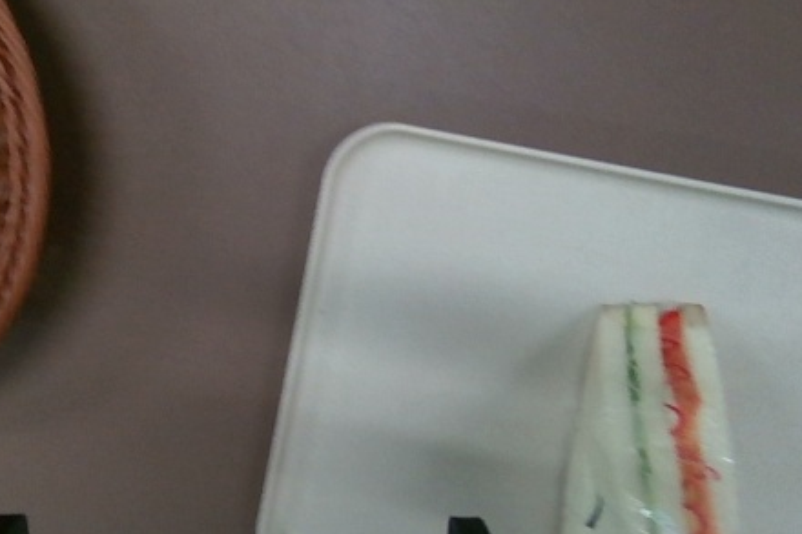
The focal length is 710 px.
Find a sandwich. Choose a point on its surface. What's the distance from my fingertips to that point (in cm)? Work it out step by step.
Where the fingertips would meet: at (244, 525), depth ~ 16.3 cm
Sandwich: at (657, 463), depth ~ 30.6 cm
Forward = object depth - fingertip depth = 30.6 - 16.3 = 14.3 cm
Right of the fingertips ~ 16.9 cm
Down from the fingertips ~ 1.9 cm
Straight-line distance = sqrt(forward**2 + right**2 + down**2) = sqrt(14.3**2 + 16.9**2 + 1.9**2) = 22.2 cm
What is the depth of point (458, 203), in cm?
35.7
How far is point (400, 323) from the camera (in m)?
0.376
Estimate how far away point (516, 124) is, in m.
0.345
